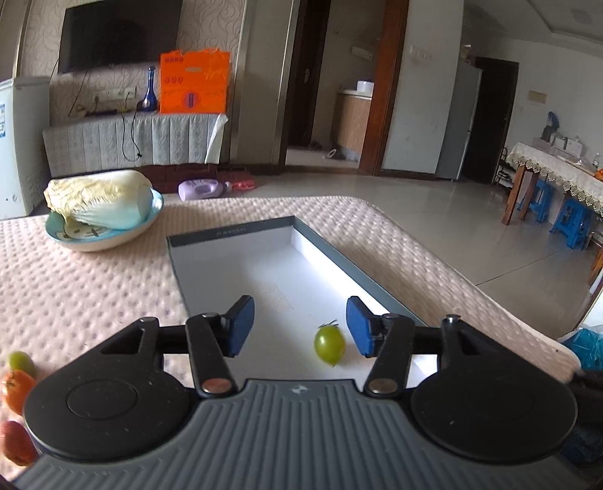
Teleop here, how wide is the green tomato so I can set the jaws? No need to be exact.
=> The width of the green tomato is 0.03 m.
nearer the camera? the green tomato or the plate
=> The green tomato and the plate differ in depth, and the closer of them is the green tomato.
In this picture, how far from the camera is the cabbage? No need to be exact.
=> The cabbage appears at a camera distance of 0.31 m.
